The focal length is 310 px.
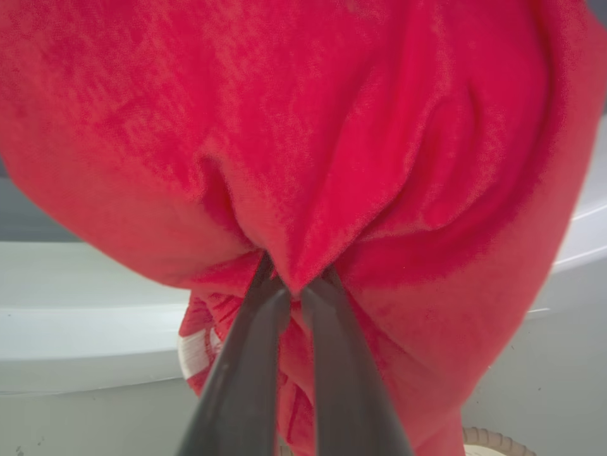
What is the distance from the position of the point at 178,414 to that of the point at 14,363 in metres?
0.25

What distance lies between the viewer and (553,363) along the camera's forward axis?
366mm

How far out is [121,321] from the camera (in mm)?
153

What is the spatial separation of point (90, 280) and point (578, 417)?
489 millimetres

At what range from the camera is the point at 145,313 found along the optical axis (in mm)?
156

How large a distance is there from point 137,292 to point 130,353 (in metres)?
0.04

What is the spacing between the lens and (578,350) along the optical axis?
372 millimetres

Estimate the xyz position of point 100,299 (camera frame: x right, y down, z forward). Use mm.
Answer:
(-93, 33, 142)

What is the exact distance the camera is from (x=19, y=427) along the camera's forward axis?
351mm

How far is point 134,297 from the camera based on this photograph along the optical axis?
5.77 inches

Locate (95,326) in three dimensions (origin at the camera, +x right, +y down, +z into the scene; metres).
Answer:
(-0.101, 0.048, 0.150)

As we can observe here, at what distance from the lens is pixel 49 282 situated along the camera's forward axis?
0.399ft

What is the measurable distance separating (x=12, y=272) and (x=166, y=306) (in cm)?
6.5

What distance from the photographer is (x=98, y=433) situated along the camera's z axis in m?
0.35

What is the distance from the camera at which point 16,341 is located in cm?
13.8

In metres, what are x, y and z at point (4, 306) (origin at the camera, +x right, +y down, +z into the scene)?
(-0.130, 0.034, 0.131)
